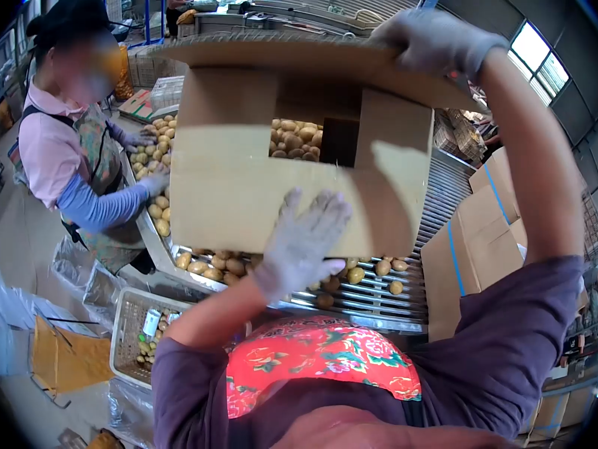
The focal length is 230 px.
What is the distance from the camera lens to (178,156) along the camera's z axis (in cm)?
28.6

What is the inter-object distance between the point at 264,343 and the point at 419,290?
0.652 metres

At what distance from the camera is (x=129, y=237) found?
668 millimetres

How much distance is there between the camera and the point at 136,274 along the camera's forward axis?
1166 mm

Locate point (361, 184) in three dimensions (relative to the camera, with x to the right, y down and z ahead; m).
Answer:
(0.100, -0.063, 0.353)

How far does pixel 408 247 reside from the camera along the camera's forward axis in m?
0.385

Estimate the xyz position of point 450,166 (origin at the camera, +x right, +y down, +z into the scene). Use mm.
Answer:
(903, -339, 1118)

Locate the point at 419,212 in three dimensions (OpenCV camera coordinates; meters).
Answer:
(0.212, -0.021, 0.365)

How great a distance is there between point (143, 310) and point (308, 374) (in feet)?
3.320

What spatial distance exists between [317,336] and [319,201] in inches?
7.26

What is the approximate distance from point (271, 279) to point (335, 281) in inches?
15.76

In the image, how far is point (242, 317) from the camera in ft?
0.930

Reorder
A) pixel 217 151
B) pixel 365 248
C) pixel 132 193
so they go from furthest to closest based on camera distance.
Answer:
pixel 132 193, pixel 365 248, pixel 217 151

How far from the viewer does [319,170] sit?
13.15 inches

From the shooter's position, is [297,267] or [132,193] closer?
[297,267]

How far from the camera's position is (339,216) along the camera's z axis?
13.15 inches

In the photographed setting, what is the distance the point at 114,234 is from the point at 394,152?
0.825 m

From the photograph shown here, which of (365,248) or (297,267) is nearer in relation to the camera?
(297,267)

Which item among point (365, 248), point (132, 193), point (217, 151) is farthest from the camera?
point (132, 193)

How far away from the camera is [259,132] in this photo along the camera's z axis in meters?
0.299

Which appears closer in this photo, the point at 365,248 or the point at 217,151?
the point at 217,151

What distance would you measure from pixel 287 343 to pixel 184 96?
1.219ft

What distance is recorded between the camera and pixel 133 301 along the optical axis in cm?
71.8
